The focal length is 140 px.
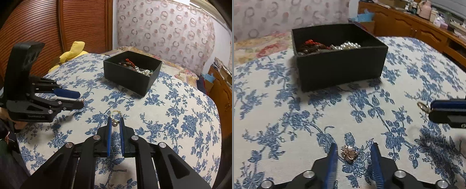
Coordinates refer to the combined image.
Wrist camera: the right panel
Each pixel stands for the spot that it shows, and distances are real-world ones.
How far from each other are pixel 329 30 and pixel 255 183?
10.85 inches

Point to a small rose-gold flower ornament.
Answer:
(348, 153)

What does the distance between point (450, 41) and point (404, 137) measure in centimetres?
136.1

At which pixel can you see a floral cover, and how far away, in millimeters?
[258,49], 956 millimeters

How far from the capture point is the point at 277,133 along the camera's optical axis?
0.142 m

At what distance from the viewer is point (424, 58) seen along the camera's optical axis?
0.326m

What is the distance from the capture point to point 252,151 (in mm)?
121

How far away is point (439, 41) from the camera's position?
1101mm

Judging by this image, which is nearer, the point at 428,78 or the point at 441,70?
the point at 428,78

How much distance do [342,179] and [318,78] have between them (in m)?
0.127

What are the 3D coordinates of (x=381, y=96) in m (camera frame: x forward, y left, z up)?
(0.199, -0.045, -0.003)

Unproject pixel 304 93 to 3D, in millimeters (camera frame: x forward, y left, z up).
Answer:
(192, 63, 3)

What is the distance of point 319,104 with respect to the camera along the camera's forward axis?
17.8cm

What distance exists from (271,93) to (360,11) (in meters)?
2.261

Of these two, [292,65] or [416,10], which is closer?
[292,65]

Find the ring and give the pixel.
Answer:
[423, 107]

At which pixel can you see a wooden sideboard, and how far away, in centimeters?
[424, 28], 120.5 centimeters

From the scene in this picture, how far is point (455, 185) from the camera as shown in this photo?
0.340 feet

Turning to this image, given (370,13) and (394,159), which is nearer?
(394,159)

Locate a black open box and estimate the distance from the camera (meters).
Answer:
(341, 63), 0.183 meters

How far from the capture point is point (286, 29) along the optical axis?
1740 millimetres

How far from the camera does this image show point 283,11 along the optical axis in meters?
1.542
